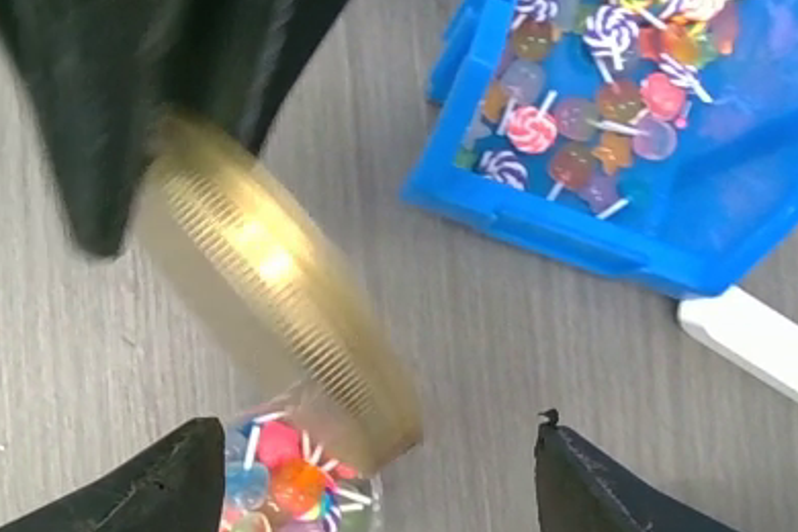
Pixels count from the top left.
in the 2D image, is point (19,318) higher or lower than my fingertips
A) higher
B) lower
A
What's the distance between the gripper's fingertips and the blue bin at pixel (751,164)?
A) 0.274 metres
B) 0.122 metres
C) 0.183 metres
A
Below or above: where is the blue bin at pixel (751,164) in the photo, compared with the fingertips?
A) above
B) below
A
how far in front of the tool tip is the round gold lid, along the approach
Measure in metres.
0.007 metres.
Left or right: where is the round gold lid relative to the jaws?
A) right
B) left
B
